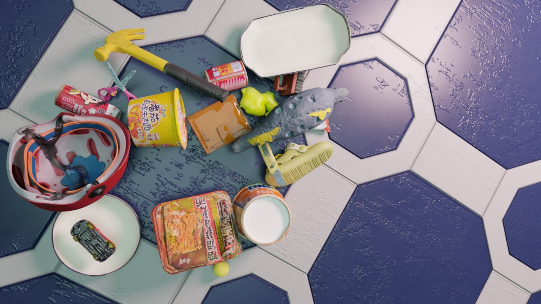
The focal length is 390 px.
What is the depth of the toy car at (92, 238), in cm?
86.7
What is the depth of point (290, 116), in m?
0.892
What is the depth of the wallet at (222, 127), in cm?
96.3
